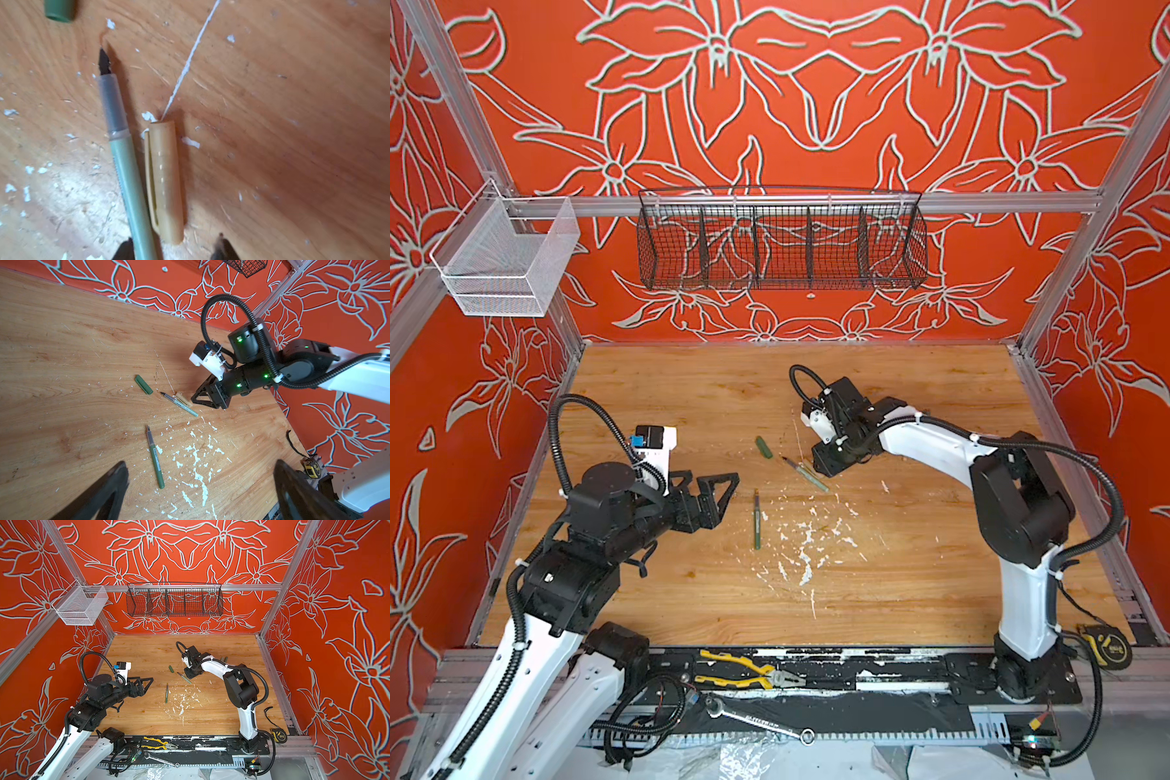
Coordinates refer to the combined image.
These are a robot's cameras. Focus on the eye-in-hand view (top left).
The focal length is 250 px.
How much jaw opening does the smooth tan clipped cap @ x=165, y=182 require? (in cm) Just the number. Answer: 1.8
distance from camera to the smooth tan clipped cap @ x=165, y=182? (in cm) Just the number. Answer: 12.4
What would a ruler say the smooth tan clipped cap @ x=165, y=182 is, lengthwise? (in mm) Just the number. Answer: 61
